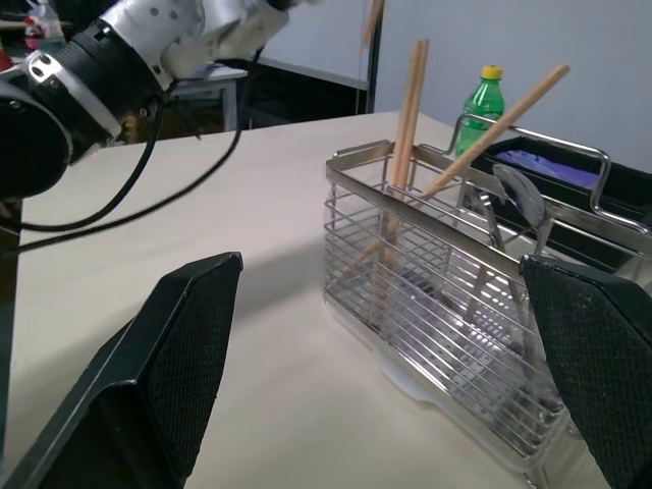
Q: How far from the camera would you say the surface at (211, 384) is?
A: 0.078 meters
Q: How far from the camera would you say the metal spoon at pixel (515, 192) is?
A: 0.220 meters
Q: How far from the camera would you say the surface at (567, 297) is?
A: 0.081 meters
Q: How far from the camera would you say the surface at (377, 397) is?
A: 0.293 meters
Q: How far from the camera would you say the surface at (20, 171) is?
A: 0.220 meters
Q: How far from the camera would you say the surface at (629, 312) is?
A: 0.066 meters
